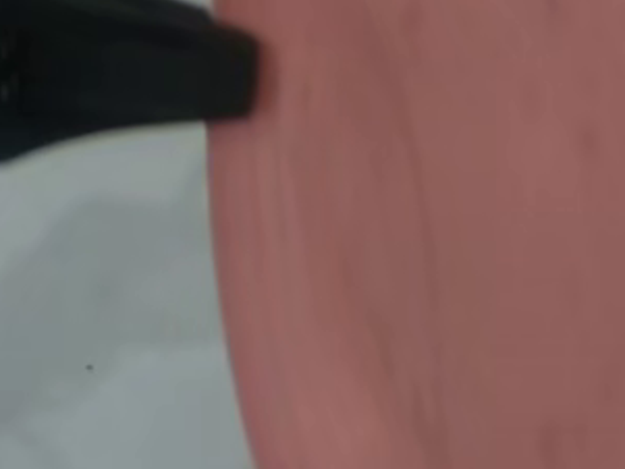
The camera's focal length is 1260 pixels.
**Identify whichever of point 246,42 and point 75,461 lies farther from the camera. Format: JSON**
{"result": "point 75,461"}

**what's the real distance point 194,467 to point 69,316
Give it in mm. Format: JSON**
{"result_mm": 115}

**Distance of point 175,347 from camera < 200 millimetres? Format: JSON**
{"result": false}

